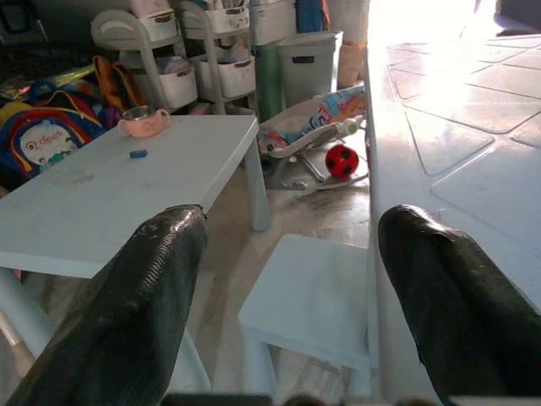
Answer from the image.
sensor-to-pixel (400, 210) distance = 3.9 inches
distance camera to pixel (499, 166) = 9.0 inches
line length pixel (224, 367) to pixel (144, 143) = 26.6 inches
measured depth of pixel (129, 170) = 35.5 inches
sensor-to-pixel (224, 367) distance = 35.6 inches
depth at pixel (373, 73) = 19.6 inches
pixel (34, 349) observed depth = 35.3 inches
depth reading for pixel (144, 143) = 40.8 inches
